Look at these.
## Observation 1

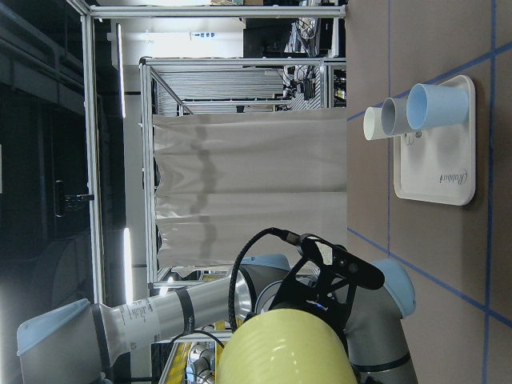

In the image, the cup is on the right.
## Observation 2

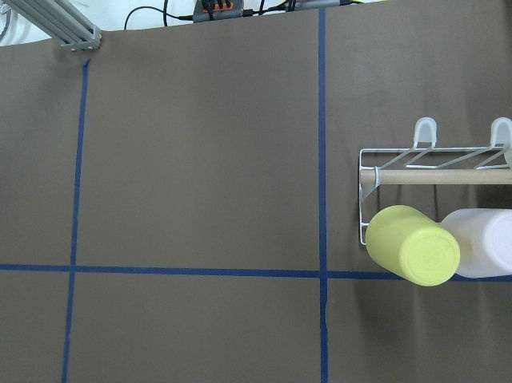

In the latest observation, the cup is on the right.
